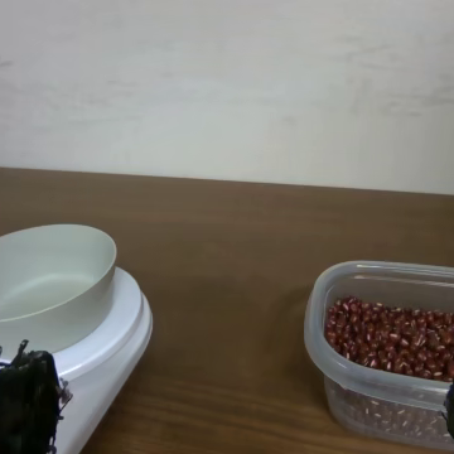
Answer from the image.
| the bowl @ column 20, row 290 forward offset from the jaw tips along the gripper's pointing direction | 20.9 centimetres. |
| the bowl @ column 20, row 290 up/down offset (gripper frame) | 11.6 centimetres down. |
